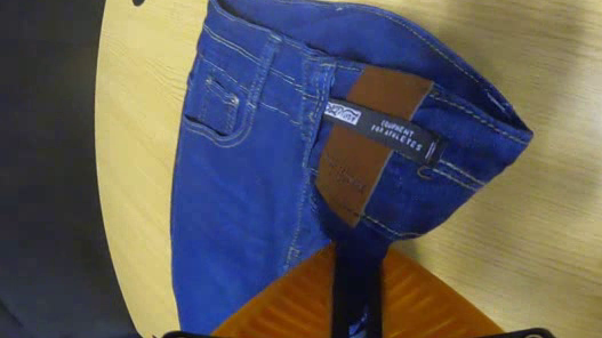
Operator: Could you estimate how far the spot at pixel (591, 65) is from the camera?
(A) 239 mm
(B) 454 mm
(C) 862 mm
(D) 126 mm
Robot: (D) 126 mm
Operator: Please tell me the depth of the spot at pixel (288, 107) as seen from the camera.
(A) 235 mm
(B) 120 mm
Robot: (A) 235 mm
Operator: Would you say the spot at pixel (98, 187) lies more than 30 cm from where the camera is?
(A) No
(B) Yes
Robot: (B) Yes
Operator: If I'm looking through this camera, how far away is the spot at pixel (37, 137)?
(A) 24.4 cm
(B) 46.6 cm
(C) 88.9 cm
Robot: (B) 46.6 cm
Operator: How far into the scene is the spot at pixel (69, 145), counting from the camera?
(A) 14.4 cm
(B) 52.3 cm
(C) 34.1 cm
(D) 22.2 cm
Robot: (B) 52.3 cm
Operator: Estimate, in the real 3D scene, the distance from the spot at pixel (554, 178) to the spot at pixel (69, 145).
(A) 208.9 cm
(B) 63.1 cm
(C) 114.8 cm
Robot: (B) 63.1 cm
